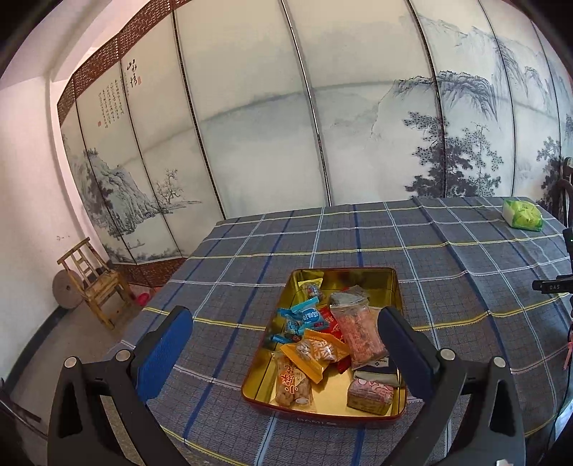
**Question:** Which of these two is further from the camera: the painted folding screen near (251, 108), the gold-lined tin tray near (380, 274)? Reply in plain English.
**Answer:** Seen from the camera, of the painted folding screen near (251, 108) and the gold-lined tin tray near (380, 274) the further one is the painted folding screen.

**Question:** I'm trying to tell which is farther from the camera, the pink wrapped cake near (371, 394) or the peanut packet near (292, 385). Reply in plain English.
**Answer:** Between the pink wrapped cake near (371, 394) and the peanut packet near (292, 385), the object deeper in the scene is the peanut packet.

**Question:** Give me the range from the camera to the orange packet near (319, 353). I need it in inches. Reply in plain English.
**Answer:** Seen from the camera, the orange packet near (319, 353) lies at a depth of 9.4 in.

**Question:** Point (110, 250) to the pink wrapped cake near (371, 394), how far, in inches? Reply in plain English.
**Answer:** Point (110, 250) and the pink wrapped cake near (371, 394) sit about 81.0 in from each other.

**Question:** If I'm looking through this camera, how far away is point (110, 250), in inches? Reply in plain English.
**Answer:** Point (110, 250) lies at roughly 57.9 in from the camera.

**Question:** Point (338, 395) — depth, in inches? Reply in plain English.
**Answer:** Along the camera's viewing axis, point (338, 395) is 8.5 in out.

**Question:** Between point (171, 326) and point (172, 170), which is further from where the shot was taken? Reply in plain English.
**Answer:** In this photo, of point (172, 170) and point (171, 326), the more distant one is point (172, 170).

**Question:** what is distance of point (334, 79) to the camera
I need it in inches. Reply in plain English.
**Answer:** In camera coordinates, point (334, 79) has a depth of 24.3 in.

